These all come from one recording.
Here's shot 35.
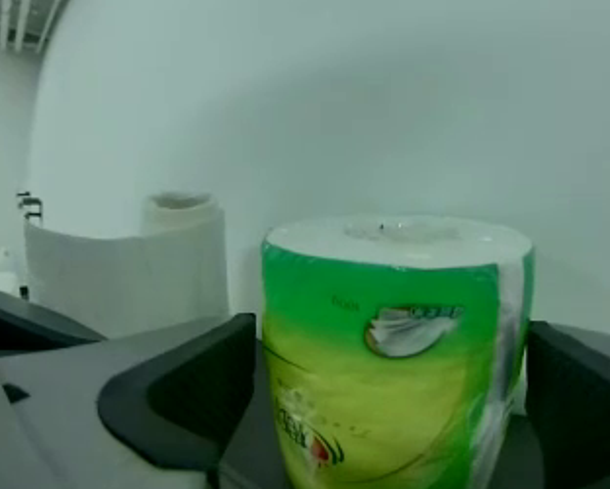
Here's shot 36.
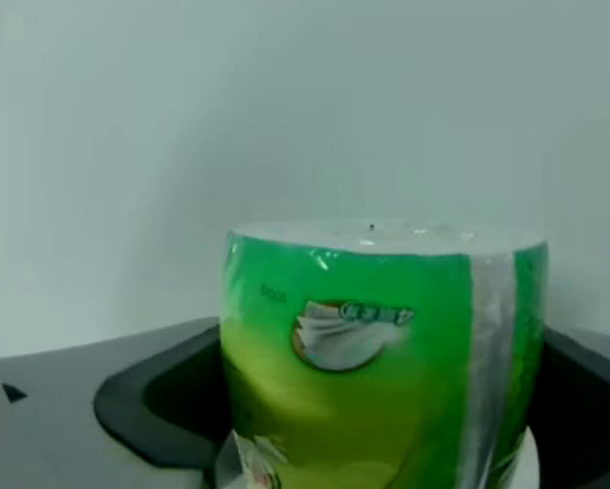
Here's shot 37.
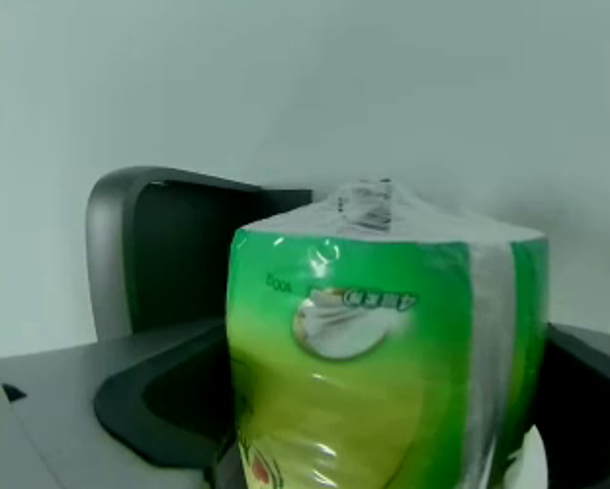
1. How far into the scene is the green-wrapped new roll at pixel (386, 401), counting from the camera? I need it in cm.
5.9
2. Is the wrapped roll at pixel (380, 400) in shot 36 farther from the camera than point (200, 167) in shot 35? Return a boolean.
False
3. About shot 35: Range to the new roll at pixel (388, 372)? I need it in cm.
6.9
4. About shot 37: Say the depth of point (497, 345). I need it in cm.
5.5
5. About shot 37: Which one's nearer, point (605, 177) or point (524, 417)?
point (524, 417)
